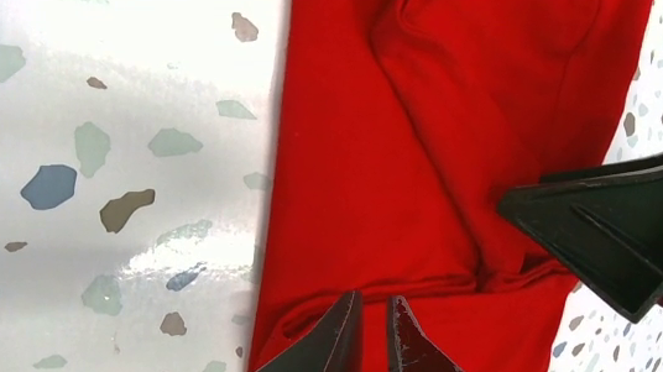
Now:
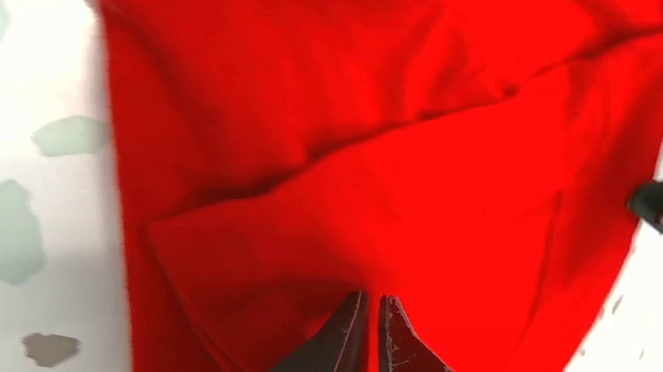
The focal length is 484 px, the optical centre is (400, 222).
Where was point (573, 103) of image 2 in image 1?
out of view
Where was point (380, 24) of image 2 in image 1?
out of view
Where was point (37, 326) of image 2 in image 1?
[240, 8]
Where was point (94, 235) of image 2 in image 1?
out of view
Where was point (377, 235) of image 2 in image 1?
[442, 22]
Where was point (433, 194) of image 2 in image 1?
[478, 11]
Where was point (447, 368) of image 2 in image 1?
on the gripper
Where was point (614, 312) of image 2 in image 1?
hidden
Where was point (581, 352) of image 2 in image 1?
hidden
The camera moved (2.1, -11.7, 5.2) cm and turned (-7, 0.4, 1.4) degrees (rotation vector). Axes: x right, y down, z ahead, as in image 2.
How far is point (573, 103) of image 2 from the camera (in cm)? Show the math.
Same point in image 1: out of view, so can't triangulate
Depth: about 19.4 cm
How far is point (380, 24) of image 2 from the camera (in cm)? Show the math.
Same point in image 1: out of view, so can't triangulate
Depth: about 13.0 cm
